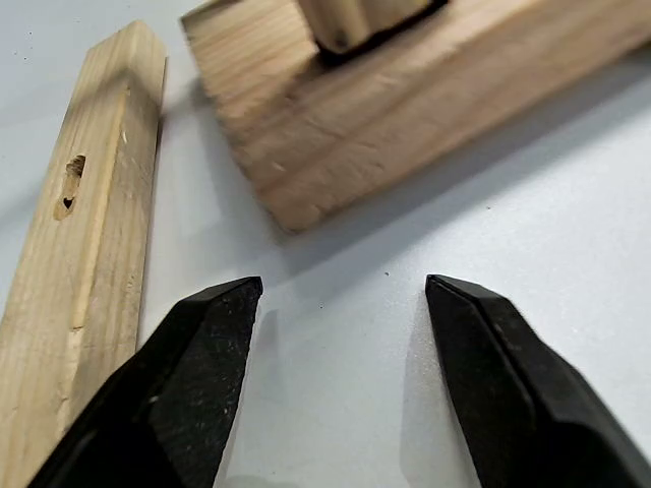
(1) Guess how far the spot at <378, 76> is from the lens.
Solution: 4.1 inches
(2) Between the spot at <308, 173> and the spot at <120, 78>, how far is it?
Solution: 5.0 inches
(3) How much larger is the depth of the spot at <120, 78> than that of the spot at <308, 173>?
Solution: 1.9 inches
(4) What's the camera's distance to the spot at <189, 271>?
Solution: 4.8 inches
